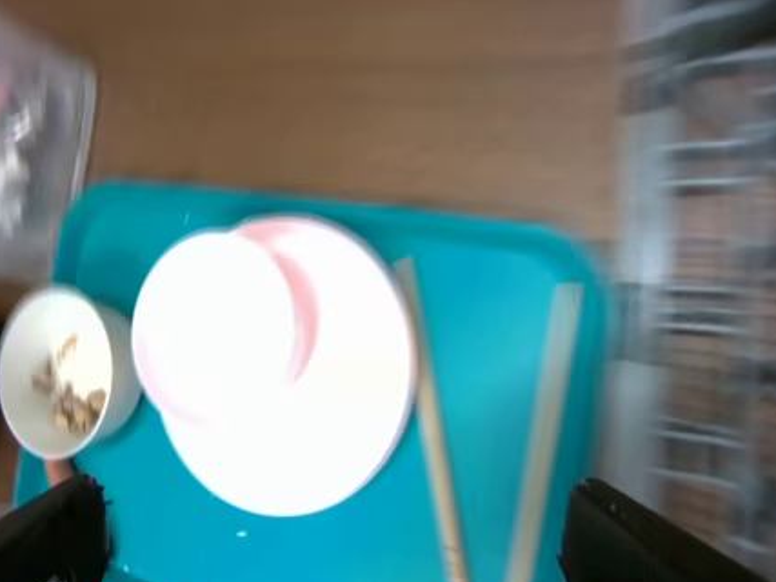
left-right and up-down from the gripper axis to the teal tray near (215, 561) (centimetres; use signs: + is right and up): -8, -26
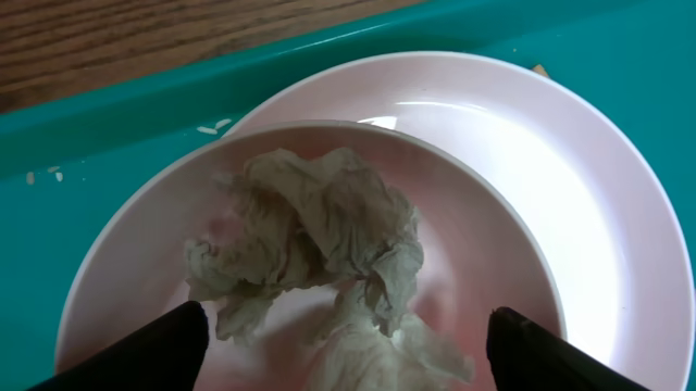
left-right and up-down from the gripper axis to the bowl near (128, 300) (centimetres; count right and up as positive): -6, 1
